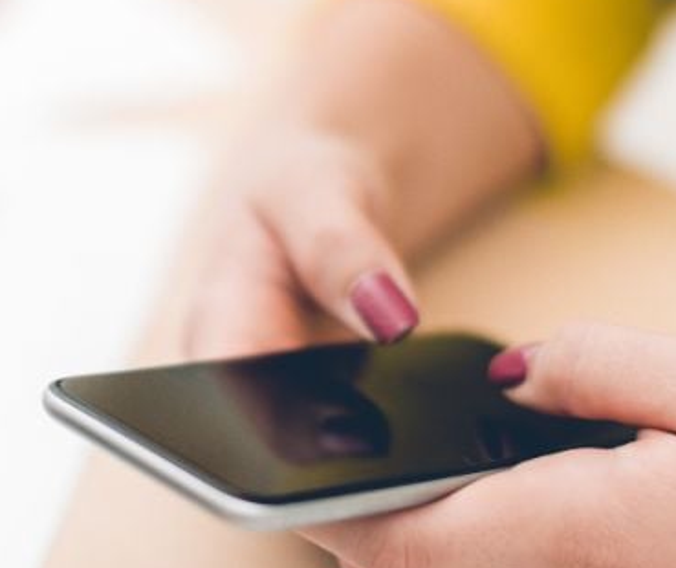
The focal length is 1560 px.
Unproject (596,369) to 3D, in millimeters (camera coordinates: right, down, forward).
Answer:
(76, 25, 458)

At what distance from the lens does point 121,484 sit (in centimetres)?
52

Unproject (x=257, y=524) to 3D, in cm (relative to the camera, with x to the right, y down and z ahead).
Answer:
(-2, 6, 39)

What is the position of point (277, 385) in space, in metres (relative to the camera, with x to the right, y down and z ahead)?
(-0.02, 0.03, 0.46)

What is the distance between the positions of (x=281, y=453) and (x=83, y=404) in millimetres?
54

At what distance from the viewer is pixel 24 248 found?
0.63 metres

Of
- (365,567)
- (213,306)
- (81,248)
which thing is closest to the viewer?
(365,567)

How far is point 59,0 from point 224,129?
0.12 metres

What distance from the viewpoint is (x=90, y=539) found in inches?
19.8

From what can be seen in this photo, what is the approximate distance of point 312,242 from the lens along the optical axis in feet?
1.73

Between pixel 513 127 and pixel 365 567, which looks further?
pixel 513 127

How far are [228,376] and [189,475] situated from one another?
0.06 m

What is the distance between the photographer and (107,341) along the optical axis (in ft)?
1.92

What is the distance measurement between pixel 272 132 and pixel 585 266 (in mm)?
137

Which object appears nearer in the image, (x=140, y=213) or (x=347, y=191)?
(x=347, y=191)

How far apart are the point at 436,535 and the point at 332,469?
0.04 m

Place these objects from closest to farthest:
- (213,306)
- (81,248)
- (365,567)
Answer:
(365,567)
(213,306)
(81,248)

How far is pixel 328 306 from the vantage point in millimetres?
524

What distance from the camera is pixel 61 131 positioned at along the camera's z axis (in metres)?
0.70

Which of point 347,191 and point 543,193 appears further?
point 543,193

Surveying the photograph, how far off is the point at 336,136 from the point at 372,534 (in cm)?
22

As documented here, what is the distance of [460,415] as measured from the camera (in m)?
0.47

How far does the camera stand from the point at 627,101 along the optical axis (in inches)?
54.0
